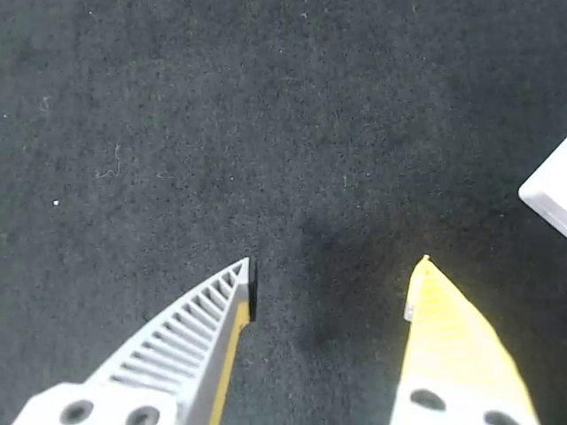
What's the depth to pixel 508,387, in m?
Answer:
0.076 m.
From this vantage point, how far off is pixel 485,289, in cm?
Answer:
14.6 cm.
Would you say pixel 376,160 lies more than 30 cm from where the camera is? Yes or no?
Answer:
No.
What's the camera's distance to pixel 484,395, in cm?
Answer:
7.5 cm.
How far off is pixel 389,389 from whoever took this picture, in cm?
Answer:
14.6 cm.
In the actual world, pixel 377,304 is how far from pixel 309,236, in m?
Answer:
0.036 m.
